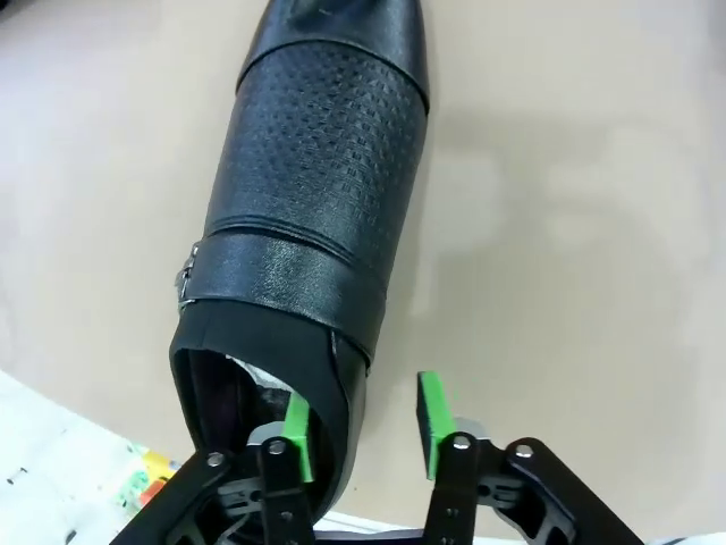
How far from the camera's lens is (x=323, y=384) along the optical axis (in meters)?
0.116

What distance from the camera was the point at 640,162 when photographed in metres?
0.154

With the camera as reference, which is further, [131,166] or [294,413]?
[131,166]

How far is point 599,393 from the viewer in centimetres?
19.0

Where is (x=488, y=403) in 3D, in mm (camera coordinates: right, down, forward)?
(67, 66, 207)

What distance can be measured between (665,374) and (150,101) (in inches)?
12.89

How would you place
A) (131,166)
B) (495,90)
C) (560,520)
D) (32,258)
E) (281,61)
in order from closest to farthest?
(560,520) < (281,61) < (495,90) < (131,166) < (32,258)

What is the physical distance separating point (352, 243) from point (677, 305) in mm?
170

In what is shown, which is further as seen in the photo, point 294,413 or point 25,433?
point 25,433

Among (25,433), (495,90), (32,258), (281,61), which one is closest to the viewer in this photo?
(281,61)

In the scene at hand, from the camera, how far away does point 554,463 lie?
0.303 ft

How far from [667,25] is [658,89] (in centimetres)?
3.6

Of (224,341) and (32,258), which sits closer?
(224,341)

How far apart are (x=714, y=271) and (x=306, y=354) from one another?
0.202 metres

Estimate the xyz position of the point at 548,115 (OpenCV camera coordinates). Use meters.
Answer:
(0.082, -0.073, 0.159)

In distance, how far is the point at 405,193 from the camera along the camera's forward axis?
150mm

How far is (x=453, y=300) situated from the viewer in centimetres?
19.5

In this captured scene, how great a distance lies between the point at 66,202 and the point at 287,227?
228 millimetres

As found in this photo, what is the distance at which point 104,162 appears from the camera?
0.221m

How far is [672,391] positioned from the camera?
7.03 inches

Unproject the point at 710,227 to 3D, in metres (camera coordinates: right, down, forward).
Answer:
(0.173, -0.026, 0.151)

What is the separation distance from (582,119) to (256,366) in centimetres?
16.5

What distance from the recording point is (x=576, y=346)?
18.6cm
